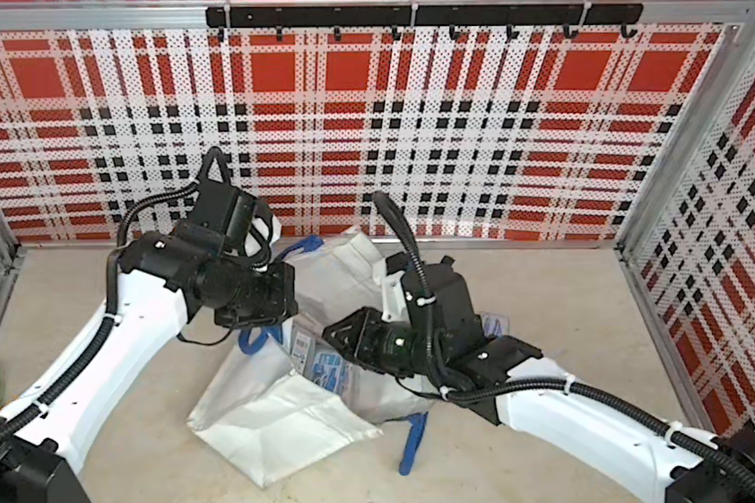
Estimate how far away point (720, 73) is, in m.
0.96
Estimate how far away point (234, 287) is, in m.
0.69
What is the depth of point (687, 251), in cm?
110.4
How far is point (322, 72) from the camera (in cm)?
101.4
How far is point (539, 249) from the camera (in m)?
1.27
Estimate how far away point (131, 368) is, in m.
0.55
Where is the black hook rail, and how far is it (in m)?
(336, 17), 0.890 m
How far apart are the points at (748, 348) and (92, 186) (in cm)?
108.7
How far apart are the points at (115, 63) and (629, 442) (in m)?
0.86
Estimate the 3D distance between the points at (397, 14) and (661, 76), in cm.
44.1
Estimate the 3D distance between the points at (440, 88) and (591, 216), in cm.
42.2
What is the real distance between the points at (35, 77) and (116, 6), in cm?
18.6
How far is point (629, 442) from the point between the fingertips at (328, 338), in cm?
41.4
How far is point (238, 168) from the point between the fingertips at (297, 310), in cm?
42.2
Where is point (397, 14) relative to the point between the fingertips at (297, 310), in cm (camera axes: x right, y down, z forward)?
13.8, -40.4, 5.8
